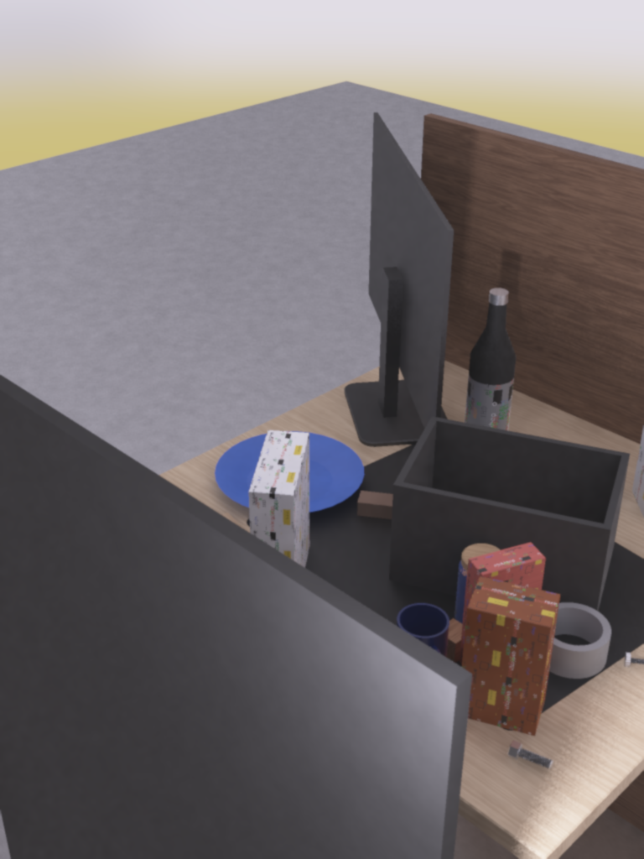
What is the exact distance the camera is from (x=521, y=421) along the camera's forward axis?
2048 millimetres

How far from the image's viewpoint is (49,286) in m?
4.69

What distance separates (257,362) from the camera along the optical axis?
13.515 ft

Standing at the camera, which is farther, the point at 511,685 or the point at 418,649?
the point at 511,685

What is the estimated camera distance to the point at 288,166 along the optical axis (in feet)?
19.80

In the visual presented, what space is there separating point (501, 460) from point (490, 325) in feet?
0.81

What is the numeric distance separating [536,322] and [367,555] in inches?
23.95

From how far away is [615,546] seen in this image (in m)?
1.73

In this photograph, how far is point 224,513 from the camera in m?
1.77

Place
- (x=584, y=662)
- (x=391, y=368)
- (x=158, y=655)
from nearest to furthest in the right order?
(x=158, y=655), (x=584, y=662), (x=391, y=368)

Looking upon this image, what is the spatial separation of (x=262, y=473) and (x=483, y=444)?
0.38 meters

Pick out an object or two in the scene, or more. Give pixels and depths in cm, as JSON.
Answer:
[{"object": "bottle", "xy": [491, 369], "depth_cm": 183.9}]

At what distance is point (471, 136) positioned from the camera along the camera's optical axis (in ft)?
6.55

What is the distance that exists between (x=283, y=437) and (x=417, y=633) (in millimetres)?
339

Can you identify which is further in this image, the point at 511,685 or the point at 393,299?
the point at 393,299

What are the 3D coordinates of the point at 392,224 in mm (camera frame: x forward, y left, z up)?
(1972, -123, 360)

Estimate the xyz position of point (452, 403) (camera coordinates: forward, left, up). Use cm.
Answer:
(210.1, -24.4, 4.8)

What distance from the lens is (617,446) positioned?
1.98 meters
